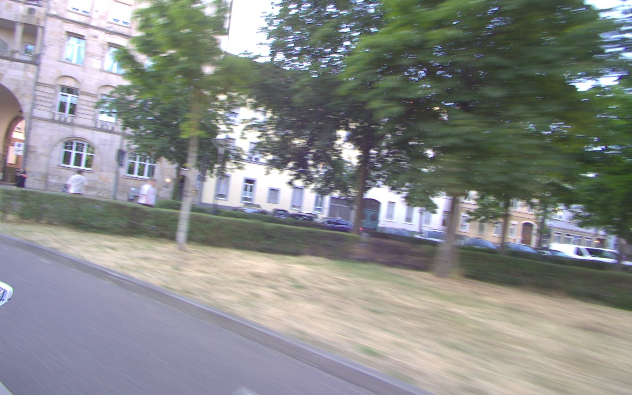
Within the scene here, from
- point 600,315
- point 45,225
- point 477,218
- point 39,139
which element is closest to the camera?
point 600,315

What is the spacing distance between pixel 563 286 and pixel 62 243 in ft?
37.0

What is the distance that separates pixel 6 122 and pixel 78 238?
39.5m

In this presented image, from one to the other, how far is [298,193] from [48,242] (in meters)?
27.1

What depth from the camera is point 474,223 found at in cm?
4040

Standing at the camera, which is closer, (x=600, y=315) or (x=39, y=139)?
(x=600, y=315)

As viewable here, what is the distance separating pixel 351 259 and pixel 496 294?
3.60 metres

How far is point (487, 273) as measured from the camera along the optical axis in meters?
8.69

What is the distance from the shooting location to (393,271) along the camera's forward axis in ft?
25.7

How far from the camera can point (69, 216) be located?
827cm

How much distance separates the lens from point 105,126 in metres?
27.3

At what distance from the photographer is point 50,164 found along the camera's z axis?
26283 mm

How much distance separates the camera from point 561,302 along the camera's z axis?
285 inches

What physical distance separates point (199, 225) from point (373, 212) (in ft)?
96.0

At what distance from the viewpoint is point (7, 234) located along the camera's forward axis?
658cm

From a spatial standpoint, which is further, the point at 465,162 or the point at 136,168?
the point at 136,168

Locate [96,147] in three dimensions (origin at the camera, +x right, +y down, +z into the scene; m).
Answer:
(-18.45, -4.70, 27.16)

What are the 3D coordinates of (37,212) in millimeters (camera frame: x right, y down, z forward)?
(-6922, 140, 8017)

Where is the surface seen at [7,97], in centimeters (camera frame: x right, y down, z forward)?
(-2912, -986, 3055)

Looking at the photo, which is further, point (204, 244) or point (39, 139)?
point (39, 139)

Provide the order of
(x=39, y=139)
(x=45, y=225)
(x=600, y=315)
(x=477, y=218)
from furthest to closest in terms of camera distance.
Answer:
(x=477, y=218) > (x=39, y=139) > (x=45, y=225) > (x=600, y=315)

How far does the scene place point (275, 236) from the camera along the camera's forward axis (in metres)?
8.57

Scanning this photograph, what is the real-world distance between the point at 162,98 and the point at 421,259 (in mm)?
7674
